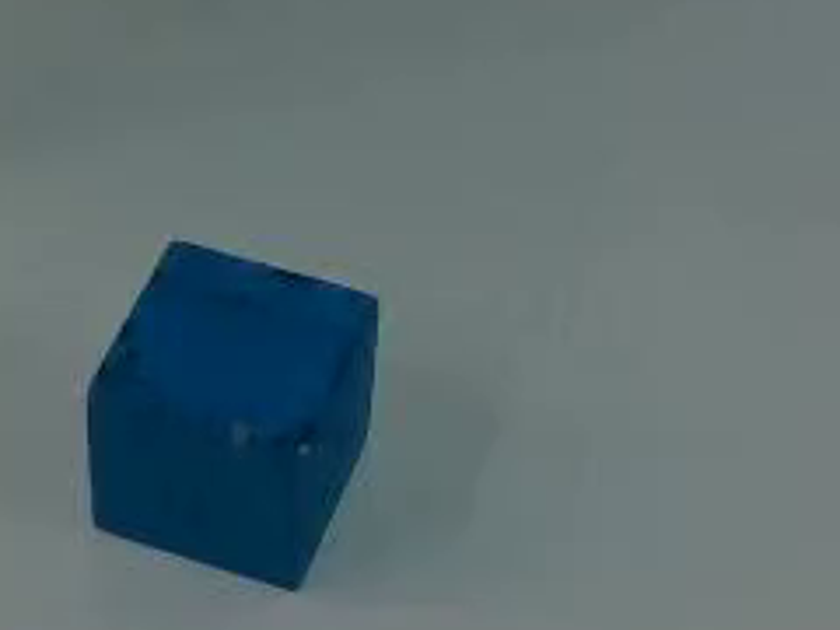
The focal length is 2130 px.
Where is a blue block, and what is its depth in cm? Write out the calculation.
Location: (232, 414)
Edges: (184, 555), (273, 267)
Apparent size = √((273 - 184)² + (555 - 267)²) = 301 px
Actual size ≈ 6.7 cm
Distance = focal length × actual size / apparent size = 2130 × 6.7 / 301 = 47.4 cm
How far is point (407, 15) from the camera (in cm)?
60.9
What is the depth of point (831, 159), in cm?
57.3
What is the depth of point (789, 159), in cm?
57.3
